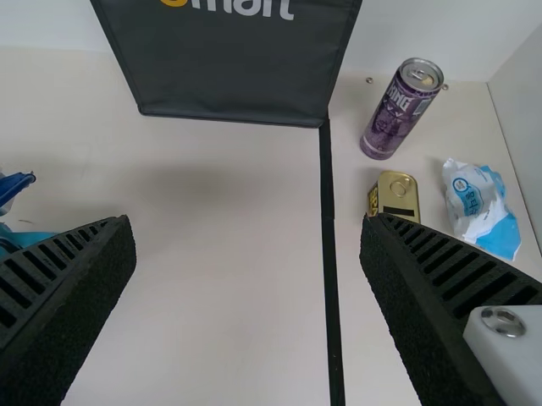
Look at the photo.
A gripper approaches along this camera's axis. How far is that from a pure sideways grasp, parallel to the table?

64 degrees

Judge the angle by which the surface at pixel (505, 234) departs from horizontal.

46 degrees

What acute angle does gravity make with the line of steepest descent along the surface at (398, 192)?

89 degrees

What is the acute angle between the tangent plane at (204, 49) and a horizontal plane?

90 degrees

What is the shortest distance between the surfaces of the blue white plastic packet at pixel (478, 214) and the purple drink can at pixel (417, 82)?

7 cm

